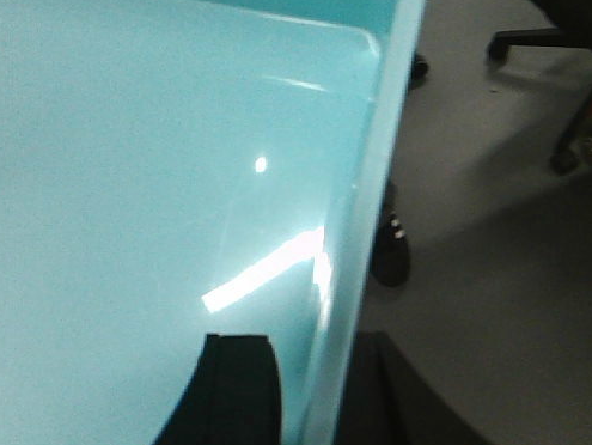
Distance of the spot at pixel x=176, y=230 from the lens? [centimetres] Number only.
17.7
Distance of the spot at pixel x=230, y=91 from the lens? [centimetres] Number only.
19.9
Distance of the spot at pixel x=240, y=66 from the lens? [centimetres] Number only.
20.4
